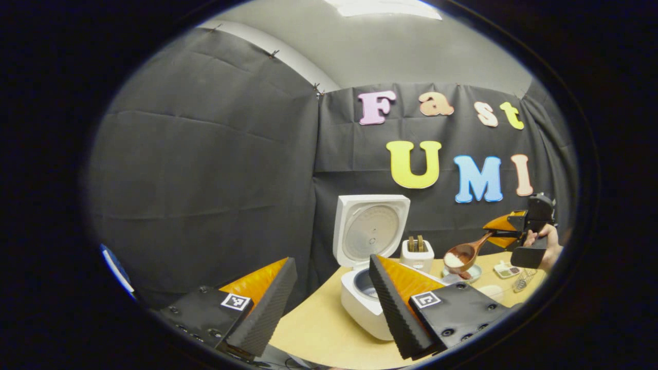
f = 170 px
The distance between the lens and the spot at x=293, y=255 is 96.3 cm.
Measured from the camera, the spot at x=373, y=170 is 102.8 cm away.
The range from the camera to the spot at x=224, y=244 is 58.8 cm.
